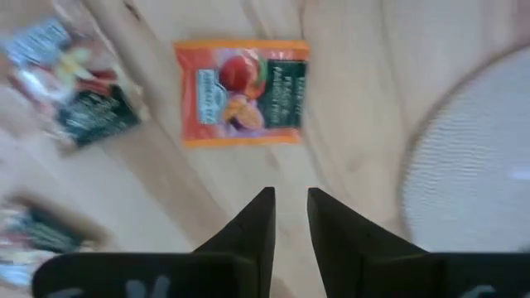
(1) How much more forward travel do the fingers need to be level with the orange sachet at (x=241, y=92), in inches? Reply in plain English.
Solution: The orange sachet at (x=241, y=92): 2.8in.
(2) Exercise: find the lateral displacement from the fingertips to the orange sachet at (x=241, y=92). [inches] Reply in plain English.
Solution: Just about 1.0in to the left.
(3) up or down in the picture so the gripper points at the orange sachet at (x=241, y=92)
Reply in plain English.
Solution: I'd say up.
